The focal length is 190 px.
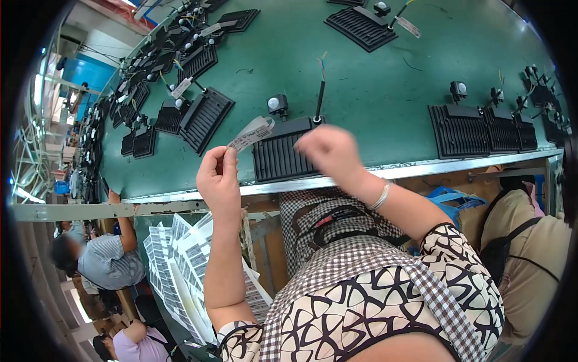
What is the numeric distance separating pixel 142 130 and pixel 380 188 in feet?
2.824

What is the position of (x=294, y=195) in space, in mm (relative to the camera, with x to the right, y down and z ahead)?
(-2, 54, 666)

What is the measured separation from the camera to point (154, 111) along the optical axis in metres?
0.599

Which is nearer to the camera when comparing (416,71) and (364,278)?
(364,278)

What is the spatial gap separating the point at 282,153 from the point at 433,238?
1.111ft

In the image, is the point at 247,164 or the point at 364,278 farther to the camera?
the point at 247,164

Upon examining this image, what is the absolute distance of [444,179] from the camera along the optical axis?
0.878 m

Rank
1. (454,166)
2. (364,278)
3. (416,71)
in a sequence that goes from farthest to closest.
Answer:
(416,71)
(454,166)
(364,278)

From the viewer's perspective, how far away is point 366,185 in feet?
0.937

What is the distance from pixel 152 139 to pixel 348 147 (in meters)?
0.705

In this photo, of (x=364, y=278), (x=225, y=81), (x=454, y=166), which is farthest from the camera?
(x=225, y=81)

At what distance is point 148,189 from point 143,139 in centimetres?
20.5

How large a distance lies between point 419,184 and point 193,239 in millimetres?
1204

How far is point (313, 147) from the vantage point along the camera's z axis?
27.8 centimetres

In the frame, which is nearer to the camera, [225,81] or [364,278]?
[364,278]

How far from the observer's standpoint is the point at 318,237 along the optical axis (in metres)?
0.420

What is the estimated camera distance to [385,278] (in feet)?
0.595

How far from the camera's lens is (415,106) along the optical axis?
33.6cm

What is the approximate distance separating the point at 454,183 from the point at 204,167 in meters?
1.338

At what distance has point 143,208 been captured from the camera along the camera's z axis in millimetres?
320

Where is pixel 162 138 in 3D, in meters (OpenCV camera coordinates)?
(-0.509, -0.164, 0.558)

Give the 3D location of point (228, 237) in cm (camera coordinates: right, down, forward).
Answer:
(-10.1, 8.5, 25.7)

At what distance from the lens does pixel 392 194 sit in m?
0.280
